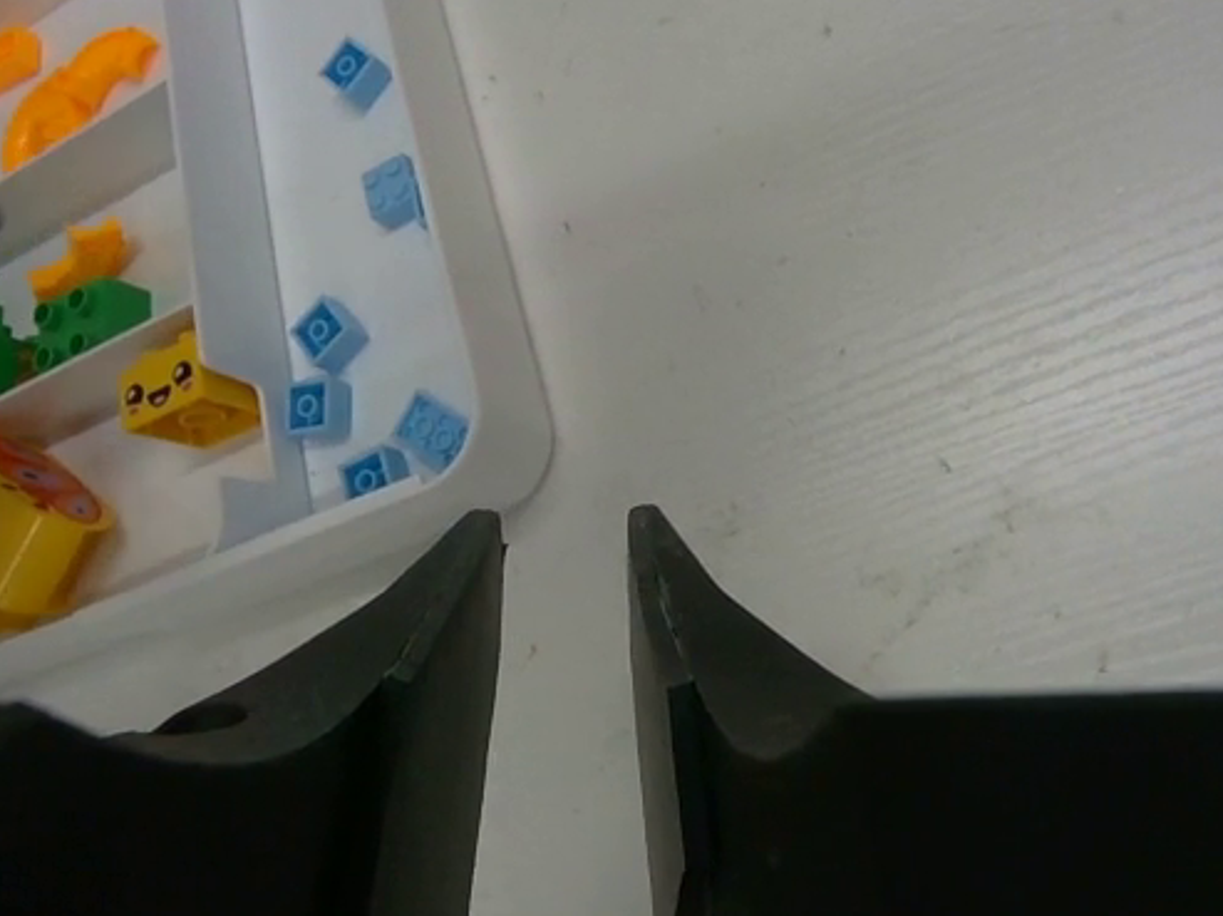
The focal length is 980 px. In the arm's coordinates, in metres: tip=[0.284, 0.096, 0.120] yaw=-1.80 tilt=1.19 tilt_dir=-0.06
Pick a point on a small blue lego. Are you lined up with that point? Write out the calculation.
Small blue lego: pixel (358, 73)
Where the gripper would land, going straight down: (746, 585)
Offset right in the picture ≈ -0.112 m
Offset up in the picture ≈ 0.165 m
Picture right, in the arm's axes = (cos(yaw), sin(yaw)) = (cos(-1.80), sin(-1.80)) = (-0.227, -0.974)
Picture up, in the arm's axes = (-sin(yaw), cos(yaw)) = (0.974, -0.227)
Move = offset right * picture right + offset up * picture up = -0.112 * (-0.227, -0.974) + 0.165 * (0.974, -0.227) = (0.186, 0.072) m
Goal = tip + move = (0.284, 0.096) + (0.186, 0.072) = (0.470, 0.168) m
Distance to move = sqrt(0.186^2 + 0.072^2) = 0.199 m
Lined up (within 0.02 m)? 0.199 >= 0.02, so no
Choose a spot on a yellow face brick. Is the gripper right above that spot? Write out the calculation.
Yellow face brick: pixel (177, 400)
Where the gripper would land, going straight down: (746, 585)
Offset right in the picture ≈ -0.149 m
Offset up in the picture ≈ 0.056 m
Picture right, in the arm's axes = (cos(yaw), sin(yaw)) = (cos(-1.80), sin(-1.80)) = (-0.227, -0.974)
Picture up, in the arm's axes = (-sin(yaw), cos(yaw)) = (0.974, -0.227)
Move = offset right * picture right + offset up * picture up = -0.149 * (-0.227, -0.974) + 0.056 * (0.974, -0.227) = (0.088, 0.132) m
Goal = tip + move = (0.284, 0.096) + (0.088, 0.132) = (0.372, 0.228) m
Distance to move = sqrt(0.088^2 + 0.132^2) = 0.159 m
Lined up (within 0.02 m)? 0.159 >= 0.02, so no
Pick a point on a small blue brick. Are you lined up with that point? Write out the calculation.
Small blue brick: pixel (370, 467)
Where the gripper would land, going straight down: (746, 585)
Offset right in the picture ≈ -0.102 m
Offset up in the picture ≈ 0.037 m
Picture right, in the arm's axes = (cos(yaw), sin(yaw)) = (cos(-1.80), sin(-1.80)) = (-0.227, -0.974)
Picture up, in the arm's axes = (-sin(yaw), cos(yaw)) = (0.974, -0.227)
Move = offset right * picture right + offset up * picture up = -0.102 * (-0.227, -0.974) + 0.037 * (0.974, -0.227) = (0.059, 0.091) m
Goal = tip + move = (0.284, 0.096) + (0.059, 0.091) = (0.343, 0.187) m
Distance to move = sqrt(0.059^2 + 0.091^2) = 0.108 m
Lined up (within 0.02 m)? 0.108 >= 0.02, so no
